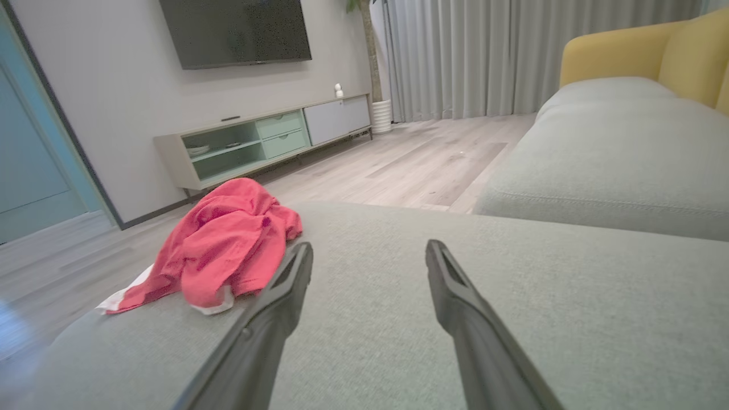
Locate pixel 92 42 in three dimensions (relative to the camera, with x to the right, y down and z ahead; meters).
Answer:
(-1.584, -1.077, 1.528)

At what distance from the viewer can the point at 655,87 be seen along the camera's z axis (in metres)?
1.341

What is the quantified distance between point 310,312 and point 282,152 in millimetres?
2231

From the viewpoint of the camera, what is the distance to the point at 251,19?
7.160 ft

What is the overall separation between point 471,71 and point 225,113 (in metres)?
2.815

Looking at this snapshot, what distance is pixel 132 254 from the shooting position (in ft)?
4.690

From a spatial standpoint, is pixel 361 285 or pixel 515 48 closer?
pixel 361 285

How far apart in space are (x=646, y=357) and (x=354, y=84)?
3.749 meters

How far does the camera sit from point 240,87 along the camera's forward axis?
90.62 inches

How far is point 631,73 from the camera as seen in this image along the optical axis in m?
1.925

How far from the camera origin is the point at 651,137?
0.596 meters

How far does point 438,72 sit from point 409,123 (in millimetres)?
711

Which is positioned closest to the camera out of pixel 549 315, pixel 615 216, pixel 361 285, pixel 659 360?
pixel 659 360

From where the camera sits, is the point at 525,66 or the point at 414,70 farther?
the point at 414,70

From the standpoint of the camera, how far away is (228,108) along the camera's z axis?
225.2cm

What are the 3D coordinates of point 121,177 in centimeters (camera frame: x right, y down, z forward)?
(-157.6, -32.7, 176.4)

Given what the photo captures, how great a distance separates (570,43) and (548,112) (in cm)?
161.8

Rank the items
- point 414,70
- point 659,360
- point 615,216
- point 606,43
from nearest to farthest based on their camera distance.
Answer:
point 659,360
point 615,216
point 606,43
point 414,70

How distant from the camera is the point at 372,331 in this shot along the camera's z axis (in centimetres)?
23.1

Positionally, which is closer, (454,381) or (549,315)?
(454,381)

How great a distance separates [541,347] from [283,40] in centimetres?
298.7

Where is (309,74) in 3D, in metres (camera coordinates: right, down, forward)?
(-0.569, -1.579, 2.860)

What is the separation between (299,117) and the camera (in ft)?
7.776
